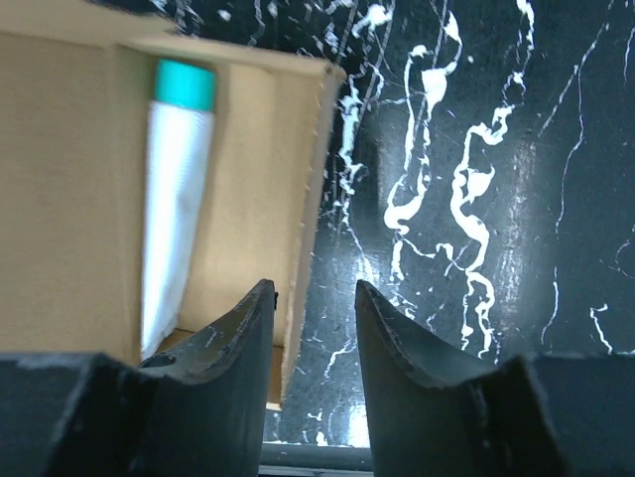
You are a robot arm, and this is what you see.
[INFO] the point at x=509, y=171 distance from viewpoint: 22.7 centimetres.
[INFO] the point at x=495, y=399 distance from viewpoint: 4.0 centimetres.
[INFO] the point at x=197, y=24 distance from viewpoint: 21.3 centimetres.
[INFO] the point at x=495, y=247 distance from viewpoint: 24.1 centimetres.
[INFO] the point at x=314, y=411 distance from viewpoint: 28.3 centimetres.
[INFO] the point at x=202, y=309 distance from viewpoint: 25.3 centimetres.
